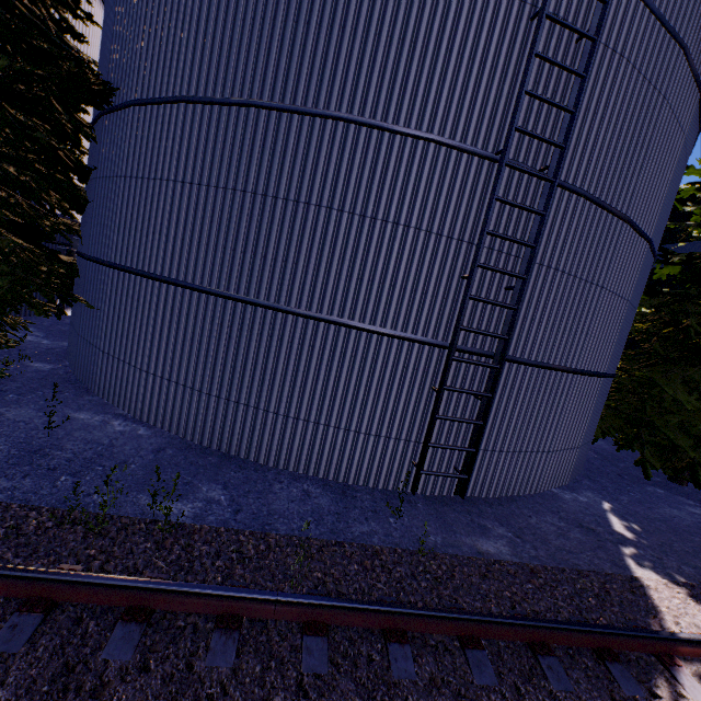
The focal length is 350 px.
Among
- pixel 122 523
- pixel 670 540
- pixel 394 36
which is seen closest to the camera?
pixel 122 523

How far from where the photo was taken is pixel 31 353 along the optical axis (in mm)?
9133

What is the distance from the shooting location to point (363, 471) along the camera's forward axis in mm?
6281

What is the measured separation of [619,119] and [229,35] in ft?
22.2

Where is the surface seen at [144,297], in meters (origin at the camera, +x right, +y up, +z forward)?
(-3.95, 1.02, 6.70)

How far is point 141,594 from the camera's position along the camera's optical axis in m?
3.10

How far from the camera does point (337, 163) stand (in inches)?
218

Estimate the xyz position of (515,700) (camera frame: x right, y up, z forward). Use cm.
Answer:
(143, -305, 305)

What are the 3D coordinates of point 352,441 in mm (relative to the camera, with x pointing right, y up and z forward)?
(29, -1613, 6180)

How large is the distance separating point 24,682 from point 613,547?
7967 millimetres

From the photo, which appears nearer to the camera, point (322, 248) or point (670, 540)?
point (322, 248)

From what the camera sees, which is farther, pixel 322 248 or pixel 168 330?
pixel 168 330

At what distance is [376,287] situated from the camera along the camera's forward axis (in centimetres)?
579

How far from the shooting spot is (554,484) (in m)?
8.13

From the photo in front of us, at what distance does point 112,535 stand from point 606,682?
5.28 meters

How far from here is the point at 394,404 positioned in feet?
20.1

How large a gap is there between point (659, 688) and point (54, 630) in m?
5.58

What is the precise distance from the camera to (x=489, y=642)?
3545 mm

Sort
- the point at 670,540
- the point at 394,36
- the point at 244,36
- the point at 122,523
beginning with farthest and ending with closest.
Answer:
the point at 670,540 > the point at 244,36 > the point at 394,36 > the point at 122,523

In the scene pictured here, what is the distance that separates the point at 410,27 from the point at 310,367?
17.7ft

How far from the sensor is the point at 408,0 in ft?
17.0

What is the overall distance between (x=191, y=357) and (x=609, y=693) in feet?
22.7

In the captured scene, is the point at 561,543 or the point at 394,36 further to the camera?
the point at 561,543
